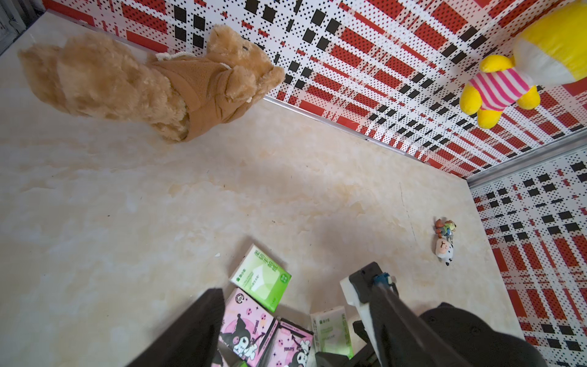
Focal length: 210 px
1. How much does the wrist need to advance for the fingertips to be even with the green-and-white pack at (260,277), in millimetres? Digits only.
137
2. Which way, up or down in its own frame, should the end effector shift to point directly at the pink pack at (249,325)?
down
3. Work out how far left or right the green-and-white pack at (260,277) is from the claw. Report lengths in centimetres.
left: 5.0
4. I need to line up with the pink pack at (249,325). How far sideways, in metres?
left: 0.058
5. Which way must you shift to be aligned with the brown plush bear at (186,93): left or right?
left
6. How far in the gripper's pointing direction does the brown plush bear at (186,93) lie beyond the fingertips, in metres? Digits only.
0.220
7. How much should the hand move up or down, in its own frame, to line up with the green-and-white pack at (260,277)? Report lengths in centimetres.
down: 15.3
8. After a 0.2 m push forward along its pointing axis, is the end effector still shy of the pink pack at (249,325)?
no
